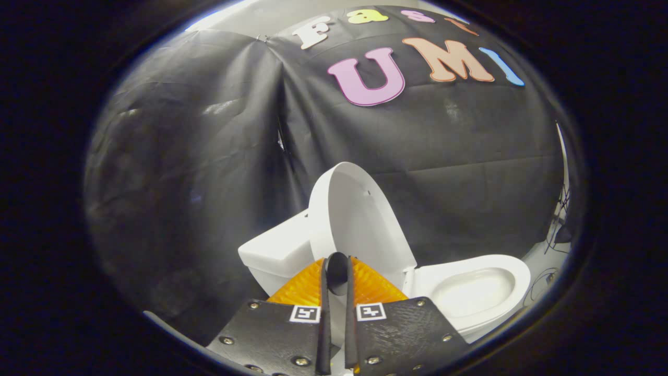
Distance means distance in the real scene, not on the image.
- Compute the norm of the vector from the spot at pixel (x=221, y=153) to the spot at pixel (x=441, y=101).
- 82.0 centimeters.
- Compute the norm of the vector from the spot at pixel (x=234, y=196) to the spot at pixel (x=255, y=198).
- 7.0 centimeters.
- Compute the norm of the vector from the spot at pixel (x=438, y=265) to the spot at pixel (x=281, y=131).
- 85.8 centimeters.
